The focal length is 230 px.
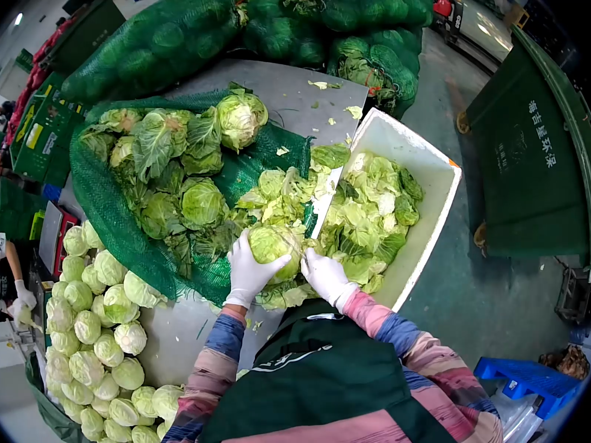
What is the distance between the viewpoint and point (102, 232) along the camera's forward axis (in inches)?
16.67

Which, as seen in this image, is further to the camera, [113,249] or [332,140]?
[332,140]

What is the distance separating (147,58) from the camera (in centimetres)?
52.2

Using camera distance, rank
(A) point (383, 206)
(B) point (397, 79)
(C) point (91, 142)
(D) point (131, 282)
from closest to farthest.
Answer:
(C) point (91, 142) < (D) point (131, 282) < (B) point (397, 79) < (A) point (383, 206)

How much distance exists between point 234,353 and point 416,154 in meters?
0.92

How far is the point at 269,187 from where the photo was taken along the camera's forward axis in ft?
1.92

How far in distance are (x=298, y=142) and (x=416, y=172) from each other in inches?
25.26

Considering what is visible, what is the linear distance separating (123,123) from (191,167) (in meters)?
0.27

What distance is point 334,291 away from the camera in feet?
1.35

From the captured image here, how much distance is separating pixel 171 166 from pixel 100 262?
0.39 metres

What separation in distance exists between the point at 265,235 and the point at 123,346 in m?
0.60

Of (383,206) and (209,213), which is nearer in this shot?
(209,213)

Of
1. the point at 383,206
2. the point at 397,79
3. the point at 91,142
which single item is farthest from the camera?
the point at 383,206

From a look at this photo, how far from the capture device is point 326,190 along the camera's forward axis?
23.98 inches

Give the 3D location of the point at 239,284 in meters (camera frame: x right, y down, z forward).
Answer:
(-0.107, 0.121, 0.414)

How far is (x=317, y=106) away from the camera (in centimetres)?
65.2

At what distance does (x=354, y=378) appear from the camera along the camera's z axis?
197 millimetres

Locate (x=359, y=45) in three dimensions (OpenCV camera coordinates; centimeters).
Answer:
(25.1, -65.7, 63.2)

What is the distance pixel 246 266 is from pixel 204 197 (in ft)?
0.69

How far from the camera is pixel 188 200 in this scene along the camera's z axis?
52.7cm

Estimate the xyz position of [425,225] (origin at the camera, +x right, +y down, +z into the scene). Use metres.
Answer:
(0.507, 0.012, 0.780)

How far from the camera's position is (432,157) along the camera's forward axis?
0.75 metres

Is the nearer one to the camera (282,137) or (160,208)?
(160,208)
